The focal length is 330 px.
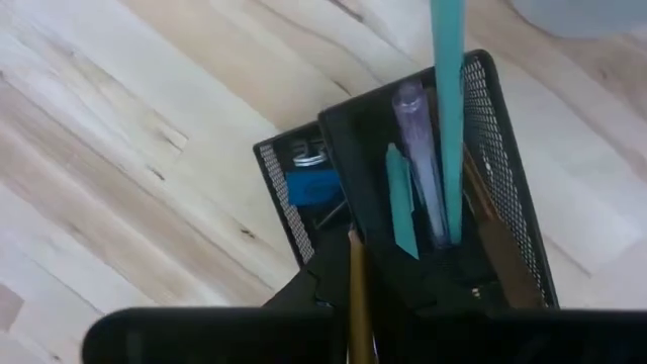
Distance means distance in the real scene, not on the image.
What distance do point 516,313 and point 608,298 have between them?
0.23 meters

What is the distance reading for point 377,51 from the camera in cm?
18.4

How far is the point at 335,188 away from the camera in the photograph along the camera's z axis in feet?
0.62

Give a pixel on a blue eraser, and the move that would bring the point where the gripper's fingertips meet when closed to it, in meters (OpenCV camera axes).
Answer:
(308,189), offset (-0.019, -0.015, 0.079)

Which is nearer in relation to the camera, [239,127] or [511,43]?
[511,43]

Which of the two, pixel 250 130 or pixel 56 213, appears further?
pixel 56 213

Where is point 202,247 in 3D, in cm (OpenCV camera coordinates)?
(-8.7, 4.6, 23.5)

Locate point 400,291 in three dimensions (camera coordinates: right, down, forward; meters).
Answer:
(0.016, 0.022, 0.066)

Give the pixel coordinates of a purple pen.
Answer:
[420, 152]

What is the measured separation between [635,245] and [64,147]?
0.38m

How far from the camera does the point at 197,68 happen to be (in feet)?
0.67

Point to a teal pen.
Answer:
[447, 112]

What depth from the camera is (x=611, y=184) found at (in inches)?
7.12

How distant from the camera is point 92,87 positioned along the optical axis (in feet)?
0.72

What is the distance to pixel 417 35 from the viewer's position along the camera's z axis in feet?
0.59

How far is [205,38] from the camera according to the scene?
0.20m

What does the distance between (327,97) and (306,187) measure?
0.181ft

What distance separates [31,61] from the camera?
8.71 inches

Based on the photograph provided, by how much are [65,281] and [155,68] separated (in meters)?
0.20
